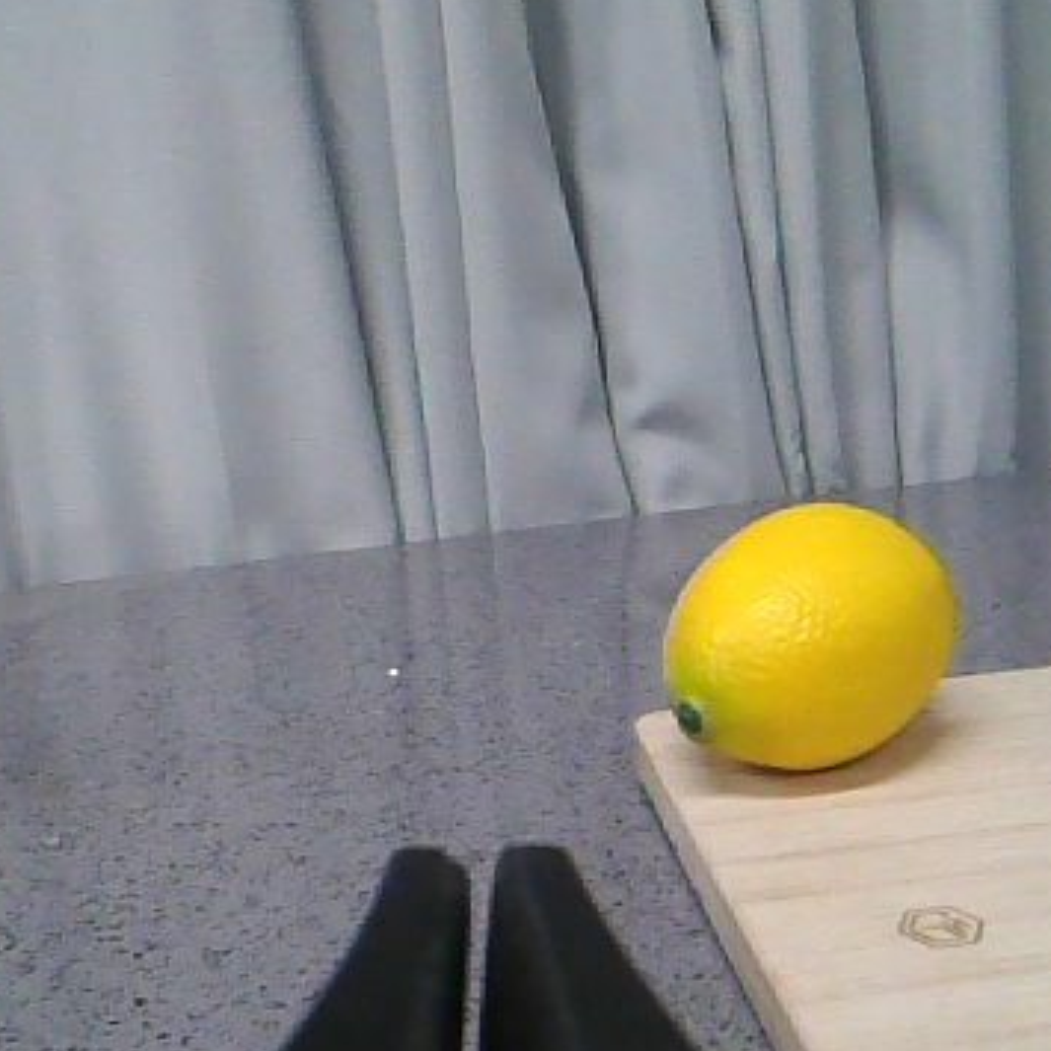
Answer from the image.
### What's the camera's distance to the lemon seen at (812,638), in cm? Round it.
About 36 centimeters from the camera.

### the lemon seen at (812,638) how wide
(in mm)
Around 69 millimeters, I'd say.

